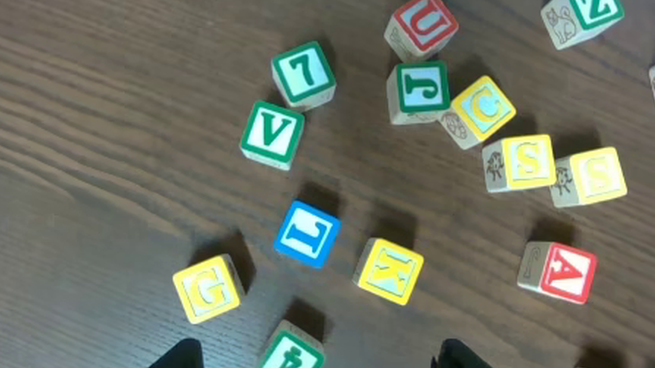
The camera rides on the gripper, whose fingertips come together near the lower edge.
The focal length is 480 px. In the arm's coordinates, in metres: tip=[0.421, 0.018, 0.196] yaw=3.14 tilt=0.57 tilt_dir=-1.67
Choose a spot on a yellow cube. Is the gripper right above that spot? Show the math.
Yellow cube: pixel (389, 264)
Where the gripper would land: (292, 287)
Error right in the picture ≈ 0.054 m
Error up in the picture ≈ 0.015 m
Picture right, in the arm's axes = (cos(yaw), sin(yaw)) = (cos(3.14), sin(3.14)) = (-1.000, 0.002)
Picture up, in the arm's axes = (-sin(yaw), cos(yaw)) = (-0.002, -1.000)
Move = error right · picture right + error up · picture up = 0.054 · (-1.000, 0.002) + 0.015 · (-0.002, -1.000) = (-0.054, -0.015) m
Target = tip + move = (0.421, 0.018) + (-0.054, -0.015) = (0.367, 0.003) m
Distance to move = √((-0.054)² + (-0.015)²) = 0.056 m
Lined up (within 0.02 m)? 0.056 ≥ 0.02, so no
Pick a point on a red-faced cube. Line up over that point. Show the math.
Red-faced cube: pixel (557, 266)
Where the gripper would land: (292, 287)
Error right in the picture ≈ 0.153 m
Error up in the picture ≈ 0.014 m
Picture right, in the arm's axes = (cos(yaw), sin(yaw)) = (cos(3.14), sin(3.14)) = (-1.000, 0.002)
Picture up, in the arm's axes = (-sin(yaw), cos(yaw)) = (-0.002, -1.000)
Move = error right · picture right + error up · picture up = 0.153 · (-1.000, 0.002) + 0.014 · (-0.002, -1.000) = (-0.153, -0.014) m
Target = tip + move = (0.421, 0.018) + (-0.153, -0.014) = (0.268, 0.004) m
Distance to move = √((-0.153)² + (-0.014)²) = 0.154 m
Already lined up (within 0.02 m)? 0.154 ≥ 0.02, so no
